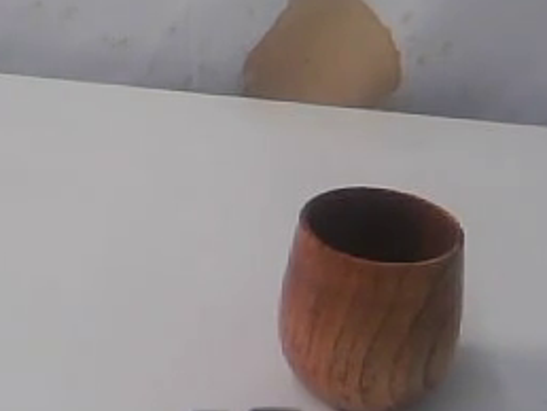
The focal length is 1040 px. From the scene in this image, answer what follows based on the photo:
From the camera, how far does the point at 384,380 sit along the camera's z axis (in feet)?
1.347

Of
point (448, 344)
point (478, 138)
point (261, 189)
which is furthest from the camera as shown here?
point (478, 138)

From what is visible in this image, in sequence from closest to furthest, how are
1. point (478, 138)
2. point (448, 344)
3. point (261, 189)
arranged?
point (448, 344)
point (261, 189)
point (478, 138)

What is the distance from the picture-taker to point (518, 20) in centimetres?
75.0

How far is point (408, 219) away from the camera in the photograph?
44.1cm

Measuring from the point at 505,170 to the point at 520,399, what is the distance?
250 millimetres

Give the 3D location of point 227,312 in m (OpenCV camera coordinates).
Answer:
(-0.022, 0.051, 0.498)

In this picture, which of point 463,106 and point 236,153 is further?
point 463,106

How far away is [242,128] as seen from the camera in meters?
0.707

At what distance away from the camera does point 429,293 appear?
1.311 ft

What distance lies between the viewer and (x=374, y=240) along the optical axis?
1.461ft

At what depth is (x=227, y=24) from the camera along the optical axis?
75.6 cm

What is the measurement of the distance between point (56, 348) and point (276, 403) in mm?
102

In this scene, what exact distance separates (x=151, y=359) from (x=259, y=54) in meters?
0.359

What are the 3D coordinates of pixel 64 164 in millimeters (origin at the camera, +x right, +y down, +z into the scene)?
(-127, -25, 630)

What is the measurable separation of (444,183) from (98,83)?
26.9cm

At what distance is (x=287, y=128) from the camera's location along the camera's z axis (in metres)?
0.715

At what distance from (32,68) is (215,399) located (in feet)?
1.366

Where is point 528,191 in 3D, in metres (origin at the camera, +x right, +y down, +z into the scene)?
(0.157, -0.009, 0.652)

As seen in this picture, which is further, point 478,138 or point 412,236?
point 478,138

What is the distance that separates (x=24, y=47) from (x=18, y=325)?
1.144 ft

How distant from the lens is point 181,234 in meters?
0.562
